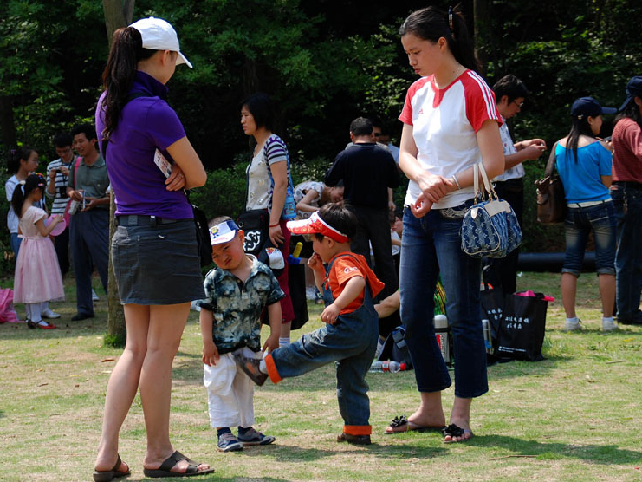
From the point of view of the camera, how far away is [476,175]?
4.58m

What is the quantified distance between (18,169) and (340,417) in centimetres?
705

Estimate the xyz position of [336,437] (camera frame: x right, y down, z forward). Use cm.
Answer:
(9, 107, 499)

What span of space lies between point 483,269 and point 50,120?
15.1 m

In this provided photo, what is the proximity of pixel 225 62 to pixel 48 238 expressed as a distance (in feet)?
29.5

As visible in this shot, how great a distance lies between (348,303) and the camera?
4.82 metres

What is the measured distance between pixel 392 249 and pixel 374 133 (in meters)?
1.62

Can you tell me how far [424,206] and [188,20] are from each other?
1332 centimetres

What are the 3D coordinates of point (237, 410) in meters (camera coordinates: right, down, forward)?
(-0.45, 0.91, 4.94)

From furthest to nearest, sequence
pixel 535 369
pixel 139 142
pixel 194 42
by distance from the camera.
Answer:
pixel 194 42
pixel 535 369
pixel 139 142

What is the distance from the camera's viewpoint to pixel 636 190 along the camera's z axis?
29.2 feet

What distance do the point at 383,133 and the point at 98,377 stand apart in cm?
480

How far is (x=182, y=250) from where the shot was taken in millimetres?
4215

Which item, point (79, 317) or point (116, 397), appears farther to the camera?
point (79, 317)

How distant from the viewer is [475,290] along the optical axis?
15.7ft

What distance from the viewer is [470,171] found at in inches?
182

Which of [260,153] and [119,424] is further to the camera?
[260,153]

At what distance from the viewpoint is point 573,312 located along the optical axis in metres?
8.59

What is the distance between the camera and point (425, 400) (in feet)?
16.5

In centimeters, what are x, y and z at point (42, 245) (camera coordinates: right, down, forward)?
(-312, 5, 1028)

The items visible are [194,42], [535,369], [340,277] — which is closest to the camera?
[340,277]

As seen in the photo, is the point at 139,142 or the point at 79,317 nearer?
the point at 139,142

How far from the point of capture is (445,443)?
475cm
